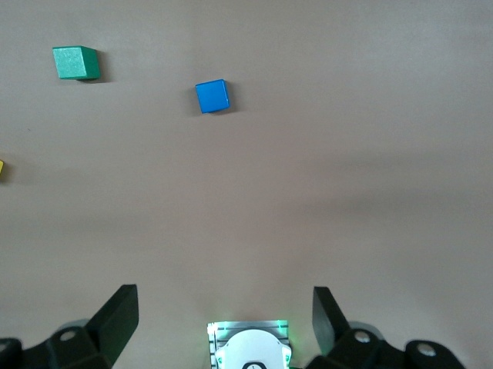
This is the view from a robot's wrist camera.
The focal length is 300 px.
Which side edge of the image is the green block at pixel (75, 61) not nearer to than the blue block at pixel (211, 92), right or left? right
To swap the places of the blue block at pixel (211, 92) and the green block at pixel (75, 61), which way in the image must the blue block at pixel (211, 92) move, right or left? left
